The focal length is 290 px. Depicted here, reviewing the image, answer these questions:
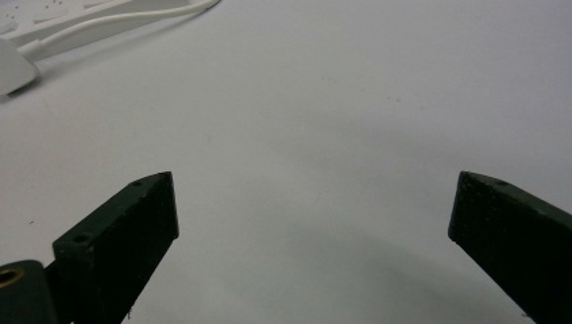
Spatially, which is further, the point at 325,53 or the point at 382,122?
the point at 325,53

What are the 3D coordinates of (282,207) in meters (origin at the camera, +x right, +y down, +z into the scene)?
(-0.001, 0.022, 0.144)

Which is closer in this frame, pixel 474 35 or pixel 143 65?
pixel 474 35

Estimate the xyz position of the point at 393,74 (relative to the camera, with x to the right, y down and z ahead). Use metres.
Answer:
(0.070, -0.057, 0.190)

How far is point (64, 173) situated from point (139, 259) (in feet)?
0.48

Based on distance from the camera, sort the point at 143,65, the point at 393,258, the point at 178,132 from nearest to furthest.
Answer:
1. the point at 393,258
2. the point at 178,132
3. the point at 143,65

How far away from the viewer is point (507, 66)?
0.18 m

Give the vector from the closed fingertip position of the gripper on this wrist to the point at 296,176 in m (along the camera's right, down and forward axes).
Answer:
(-0.003, -0.001, 0.042)

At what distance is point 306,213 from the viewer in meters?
0.14

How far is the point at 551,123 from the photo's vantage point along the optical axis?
0.15 metres

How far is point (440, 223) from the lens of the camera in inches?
5.08

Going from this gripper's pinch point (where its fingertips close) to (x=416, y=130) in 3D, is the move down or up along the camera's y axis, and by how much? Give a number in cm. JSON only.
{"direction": "up", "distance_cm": 2.6}

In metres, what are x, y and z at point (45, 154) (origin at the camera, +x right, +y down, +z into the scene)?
(-0.157, -0.005, 0.191)

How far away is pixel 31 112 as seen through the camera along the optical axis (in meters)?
0.22

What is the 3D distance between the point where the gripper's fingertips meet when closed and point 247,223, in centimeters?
4.6

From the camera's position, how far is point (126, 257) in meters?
0.07

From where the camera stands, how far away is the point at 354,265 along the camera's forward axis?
0.12 m

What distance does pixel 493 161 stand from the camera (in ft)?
0.47

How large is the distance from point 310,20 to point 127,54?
159mm

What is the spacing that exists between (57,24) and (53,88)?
0.06m

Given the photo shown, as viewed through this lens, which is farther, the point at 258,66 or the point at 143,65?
the point at 143,65

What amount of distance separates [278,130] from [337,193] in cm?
5.5

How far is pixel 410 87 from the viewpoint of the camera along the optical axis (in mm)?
181

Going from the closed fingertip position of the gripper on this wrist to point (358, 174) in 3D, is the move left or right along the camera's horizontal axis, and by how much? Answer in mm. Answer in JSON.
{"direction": "right", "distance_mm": 28}

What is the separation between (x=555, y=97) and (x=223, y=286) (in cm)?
20.1

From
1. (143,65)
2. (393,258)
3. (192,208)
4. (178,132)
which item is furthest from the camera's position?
(143,65)

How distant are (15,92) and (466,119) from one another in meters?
0.33
